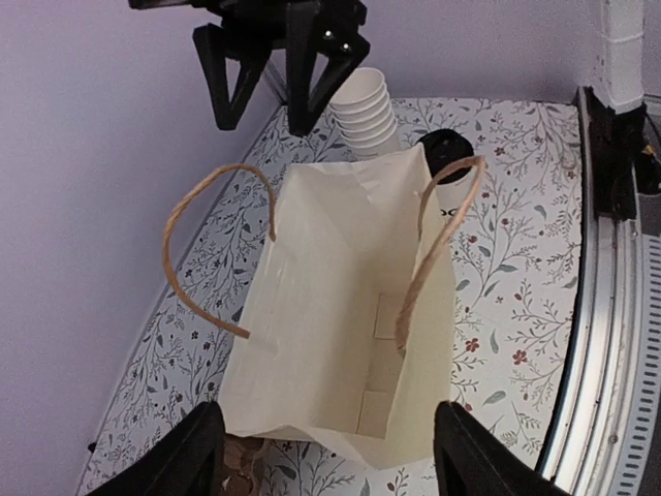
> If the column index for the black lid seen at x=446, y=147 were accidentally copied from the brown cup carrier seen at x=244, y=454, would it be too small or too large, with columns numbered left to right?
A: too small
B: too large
A
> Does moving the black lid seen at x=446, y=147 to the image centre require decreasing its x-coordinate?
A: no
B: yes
B
